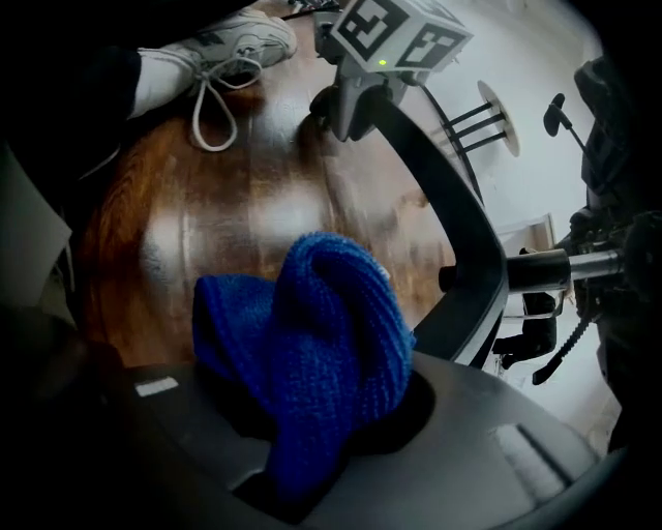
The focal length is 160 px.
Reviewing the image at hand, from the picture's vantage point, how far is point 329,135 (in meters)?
0.220

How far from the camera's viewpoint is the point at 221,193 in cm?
13.2

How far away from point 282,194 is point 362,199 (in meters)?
0.131

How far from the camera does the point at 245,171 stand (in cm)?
14.6

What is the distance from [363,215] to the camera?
23.6 cm

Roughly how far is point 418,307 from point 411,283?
6.3 centimetres

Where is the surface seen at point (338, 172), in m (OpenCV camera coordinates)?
(0.014, -0.134, 0.220)

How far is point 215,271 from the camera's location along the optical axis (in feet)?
0.409

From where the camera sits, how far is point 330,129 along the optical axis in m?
0.223

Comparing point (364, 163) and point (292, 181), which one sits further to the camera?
point (364, 163)

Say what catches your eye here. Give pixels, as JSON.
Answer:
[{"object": "blue cloth", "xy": [309, 332]}]

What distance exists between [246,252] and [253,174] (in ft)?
0.290

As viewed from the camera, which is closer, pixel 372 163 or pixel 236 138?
pixel 236 138

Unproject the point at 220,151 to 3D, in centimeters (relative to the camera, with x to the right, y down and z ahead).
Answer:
(-12.1, -12.1, 13.1)

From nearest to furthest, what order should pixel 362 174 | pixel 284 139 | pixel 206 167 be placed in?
pixel 206 167 < pixel 284 139 < pixel 362 174

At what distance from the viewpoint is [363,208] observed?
23.8 centimetres

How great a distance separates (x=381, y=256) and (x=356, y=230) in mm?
63

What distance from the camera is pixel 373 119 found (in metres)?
0.153
